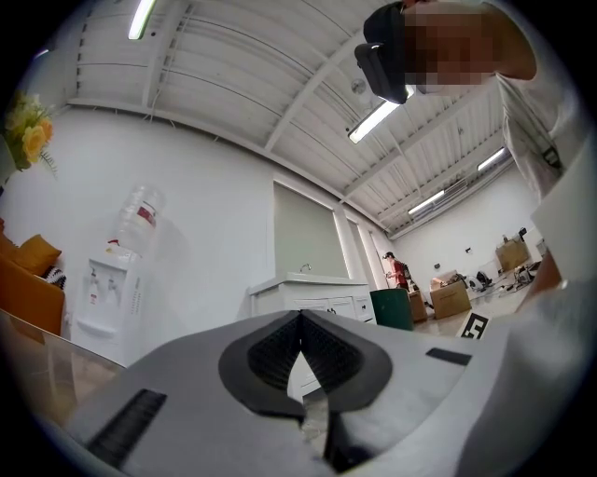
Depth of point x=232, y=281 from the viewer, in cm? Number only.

105

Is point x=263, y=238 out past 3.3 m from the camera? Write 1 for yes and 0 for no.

0

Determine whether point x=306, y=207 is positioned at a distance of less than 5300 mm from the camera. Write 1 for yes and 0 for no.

1

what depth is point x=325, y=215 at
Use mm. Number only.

2813

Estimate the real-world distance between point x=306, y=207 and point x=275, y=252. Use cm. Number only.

123

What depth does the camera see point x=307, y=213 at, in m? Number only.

2.44

